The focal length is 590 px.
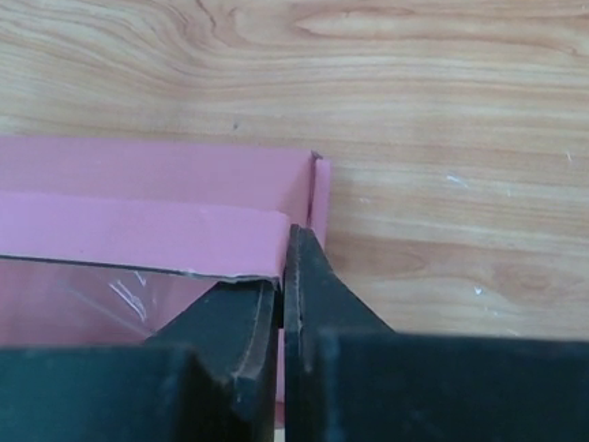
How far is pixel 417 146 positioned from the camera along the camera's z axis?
8.52 inches

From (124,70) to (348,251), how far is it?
0.12 metres

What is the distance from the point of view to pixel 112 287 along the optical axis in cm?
22.3

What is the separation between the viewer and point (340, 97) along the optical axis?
224 mm

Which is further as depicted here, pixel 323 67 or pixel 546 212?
pixel 323 67

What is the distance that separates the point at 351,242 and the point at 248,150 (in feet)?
0.16

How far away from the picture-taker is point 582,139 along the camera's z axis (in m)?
0.21

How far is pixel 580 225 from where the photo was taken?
20.5 centimetres

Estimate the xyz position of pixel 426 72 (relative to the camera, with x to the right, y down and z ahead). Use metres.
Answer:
(0.051, -0.057, 0.223)

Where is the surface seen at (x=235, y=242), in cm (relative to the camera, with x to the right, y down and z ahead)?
(-1.1, 0.4, 11.1)

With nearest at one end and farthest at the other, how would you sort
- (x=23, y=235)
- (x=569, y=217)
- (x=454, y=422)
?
(x=454, y=422), (x=23, y=235), (x=569, y=217)

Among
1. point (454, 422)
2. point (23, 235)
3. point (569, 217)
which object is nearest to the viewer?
point (454, 422)

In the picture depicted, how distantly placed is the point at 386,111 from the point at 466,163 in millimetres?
35

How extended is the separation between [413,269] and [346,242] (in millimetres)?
25

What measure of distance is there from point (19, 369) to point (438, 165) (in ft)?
0.64

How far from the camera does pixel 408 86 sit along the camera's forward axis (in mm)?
222

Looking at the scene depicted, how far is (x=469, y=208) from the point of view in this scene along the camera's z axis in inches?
8.26

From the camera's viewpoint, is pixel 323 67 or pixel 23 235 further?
pixel 323 67

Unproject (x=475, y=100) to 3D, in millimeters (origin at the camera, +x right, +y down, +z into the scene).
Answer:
(68, -46, 218)

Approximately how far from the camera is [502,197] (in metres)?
0.21

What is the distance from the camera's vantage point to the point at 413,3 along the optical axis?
0.23 m

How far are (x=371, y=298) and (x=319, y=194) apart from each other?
41 mm

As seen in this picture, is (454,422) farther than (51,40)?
No
